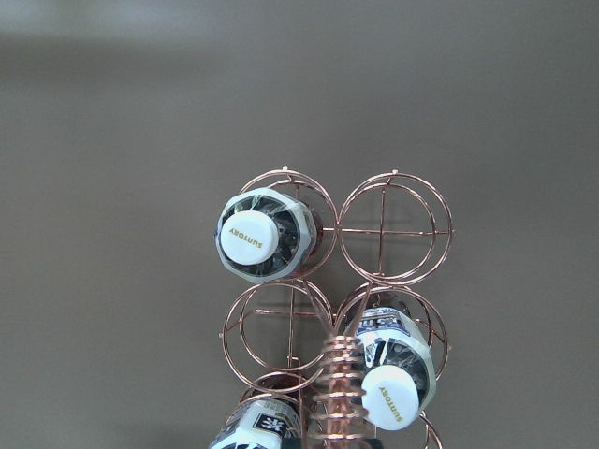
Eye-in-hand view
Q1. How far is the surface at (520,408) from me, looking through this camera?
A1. 44.3 centimetres.

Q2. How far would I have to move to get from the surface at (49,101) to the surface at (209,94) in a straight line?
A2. 17.5 centimetres.

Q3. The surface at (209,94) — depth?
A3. 46.2 centimetres.

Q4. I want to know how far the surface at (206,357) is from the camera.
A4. 45.9 centimetres.

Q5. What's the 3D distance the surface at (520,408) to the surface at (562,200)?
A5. 21.7 centimetres.

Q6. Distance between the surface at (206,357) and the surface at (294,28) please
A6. 36.0 centimetres.

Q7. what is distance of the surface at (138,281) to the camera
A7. 46.3 centimetres.

